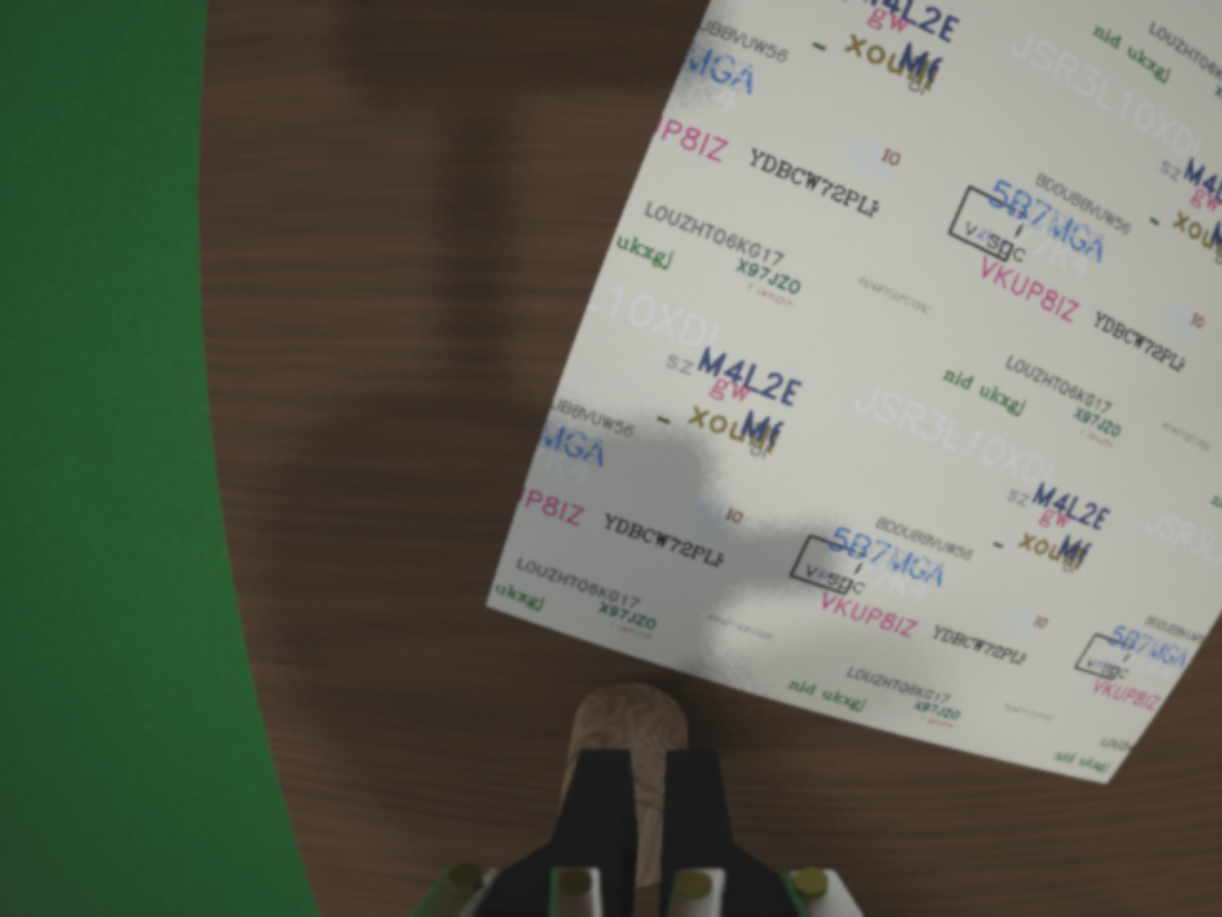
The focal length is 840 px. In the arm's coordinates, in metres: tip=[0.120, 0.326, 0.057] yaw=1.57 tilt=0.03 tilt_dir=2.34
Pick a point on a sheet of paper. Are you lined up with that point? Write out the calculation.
Sheet of paper: at (972, 348)
Spot straight below the gripper: (662, 567)
Offset right in the image ≈ 0.078 m
Offset up in the image ≈ 0.058 m
Image right, in the arm's axes = (cos(yaw), sin(yaw)) = (cos(1.57), sin(1.57)) = (0.001, 1.000)
Image up, in the arm's axes = (-sin(yaw), cos(yaw)) = (-1.000, 0.001)
Move = offset right × image right + offset up × image up = 0.078 × (0.001, 1.000) + 0.058 × (-1.000, 0.001) = (-0.058, 0.078) m
Target = tip + move = (0.120, 0.326) + (-0.058, 0.078) = (0.062, 0.404) m
Length of the move = √((-0.058)² + 0.078²) = 0.097 m
Lined up (within 0.02 m)? 0.097 ≥ 0.02, so no
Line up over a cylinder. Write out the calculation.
Cylinder: at (648, 736)
Spot straight below the gripper: (662, 567)
Offset right in the image ≈ -0.004 m
Offset up in the image ≈ -0.037 m
Image right, in the arm's axes = (cos(yaw), sin(yaw)) = (cos(1.57), sin(1.57)) = (0.001, 1.000)
Image up, in the arm's axes = (-sin(yaw), cos(yaw)) = (-1.000, 0.001)
Move = offset right × image right + offset up × image up = -0.004 × (0.001, 1.000) + (-0.037) × (-1.000, 0.001) = (0.037, -0.004) m
Target = tip + move = (0.120, 0.326) + (0.037, -0.004) = (0.157, 0.322) m
Length of the move = √(0.037² + (-0.004)²) = 0.037 m
Lined up to begin with (within 0.02 m)? 0.037 ≥ 0.02, so no
